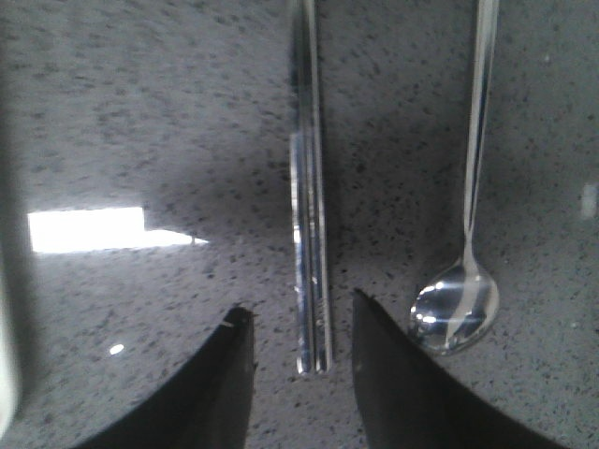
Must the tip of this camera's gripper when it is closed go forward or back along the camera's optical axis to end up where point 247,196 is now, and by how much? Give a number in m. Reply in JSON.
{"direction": "forward", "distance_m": 0.062}

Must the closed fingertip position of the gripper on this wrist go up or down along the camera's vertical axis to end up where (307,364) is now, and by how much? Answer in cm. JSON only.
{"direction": "down", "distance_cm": 3.2}

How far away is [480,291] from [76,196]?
165 mm

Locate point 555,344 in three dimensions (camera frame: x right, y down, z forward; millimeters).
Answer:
(114, 58, 205)

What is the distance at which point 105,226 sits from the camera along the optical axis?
175mm

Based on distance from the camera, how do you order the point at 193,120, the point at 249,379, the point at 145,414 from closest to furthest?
the point at 145,414, the point at 249,379, the point at 193,120

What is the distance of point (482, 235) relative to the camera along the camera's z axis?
19.2 centimetres

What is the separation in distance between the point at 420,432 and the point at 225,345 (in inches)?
1.63

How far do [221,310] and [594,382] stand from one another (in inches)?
6.77

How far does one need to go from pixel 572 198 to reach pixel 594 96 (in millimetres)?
41

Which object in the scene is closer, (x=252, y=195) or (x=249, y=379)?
(x=249, y=379)

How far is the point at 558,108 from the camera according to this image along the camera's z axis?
184 millimetres

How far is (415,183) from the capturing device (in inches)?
7.25

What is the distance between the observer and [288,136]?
17.5cm

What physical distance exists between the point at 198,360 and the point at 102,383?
0.408ft

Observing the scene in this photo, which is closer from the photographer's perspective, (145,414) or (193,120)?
(145,414)

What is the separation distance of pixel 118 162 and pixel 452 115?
128 millimetres

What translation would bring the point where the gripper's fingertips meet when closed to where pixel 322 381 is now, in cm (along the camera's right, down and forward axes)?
(0.8, 4.0, 8.2)

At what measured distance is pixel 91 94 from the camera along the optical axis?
0.542 feet

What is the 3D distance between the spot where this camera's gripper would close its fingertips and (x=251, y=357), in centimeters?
1.8

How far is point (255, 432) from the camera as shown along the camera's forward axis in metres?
0.20

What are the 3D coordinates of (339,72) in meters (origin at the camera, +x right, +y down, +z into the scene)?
(0.016, -0.053, 0.173)

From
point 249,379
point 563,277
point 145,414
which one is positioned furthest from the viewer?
point 563,277

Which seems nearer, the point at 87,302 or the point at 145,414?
the point at 145,414

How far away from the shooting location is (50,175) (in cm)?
16.9

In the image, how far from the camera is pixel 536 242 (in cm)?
19.5

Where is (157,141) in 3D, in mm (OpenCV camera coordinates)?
(-51, -27, 171)
